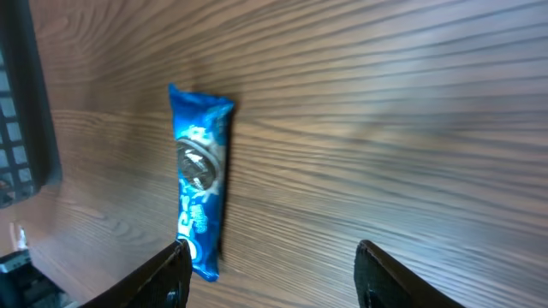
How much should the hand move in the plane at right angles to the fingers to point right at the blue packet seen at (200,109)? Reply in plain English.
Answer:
2.3 inches to the left and 0.4 inches up to line up with the blue packet.
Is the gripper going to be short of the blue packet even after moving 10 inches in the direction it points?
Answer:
no
